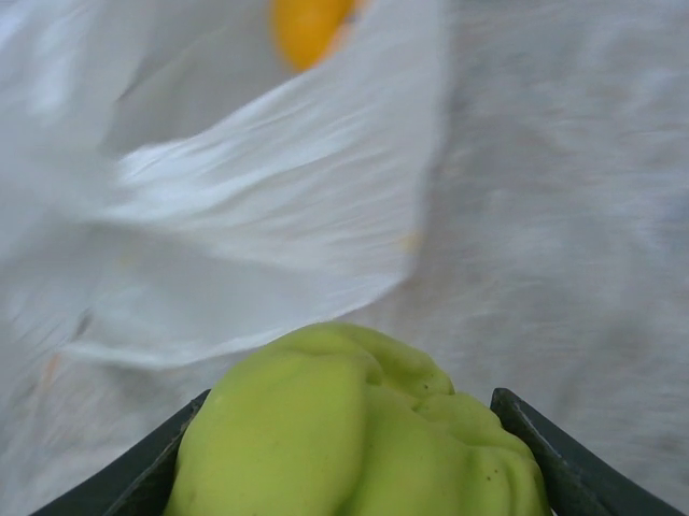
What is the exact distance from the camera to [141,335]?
0.836 ft

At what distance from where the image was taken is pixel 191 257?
0.27 metres

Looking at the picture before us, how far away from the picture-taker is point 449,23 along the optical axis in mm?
315

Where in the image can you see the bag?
[269, 215]

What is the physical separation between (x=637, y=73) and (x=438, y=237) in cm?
16.3

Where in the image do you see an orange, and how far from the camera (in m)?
[308,27], 0.251 m

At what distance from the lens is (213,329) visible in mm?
243

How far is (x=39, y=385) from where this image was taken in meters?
0.26

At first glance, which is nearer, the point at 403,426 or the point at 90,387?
the point at 403,426

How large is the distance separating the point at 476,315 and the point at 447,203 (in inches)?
2.72

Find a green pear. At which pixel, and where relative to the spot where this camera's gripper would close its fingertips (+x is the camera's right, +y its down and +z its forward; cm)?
(355, 430), offset (-0.1, -0.9, -3.1)

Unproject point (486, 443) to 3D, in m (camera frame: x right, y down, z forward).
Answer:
(0.026, 0.035, 0.079)

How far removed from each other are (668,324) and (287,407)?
0.644 feet

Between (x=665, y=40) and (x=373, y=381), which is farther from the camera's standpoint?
(x=665, y=40)

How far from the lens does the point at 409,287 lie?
0.740 feet

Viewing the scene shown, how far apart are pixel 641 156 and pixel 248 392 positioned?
0.25 m

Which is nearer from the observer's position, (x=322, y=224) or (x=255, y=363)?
(x=255, y=363)

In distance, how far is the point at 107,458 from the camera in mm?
225

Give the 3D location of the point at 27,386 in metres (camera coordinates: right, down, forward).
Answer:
(-0.200, 0.080, 0.260)

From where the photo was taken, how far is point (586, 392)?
0.18 meters
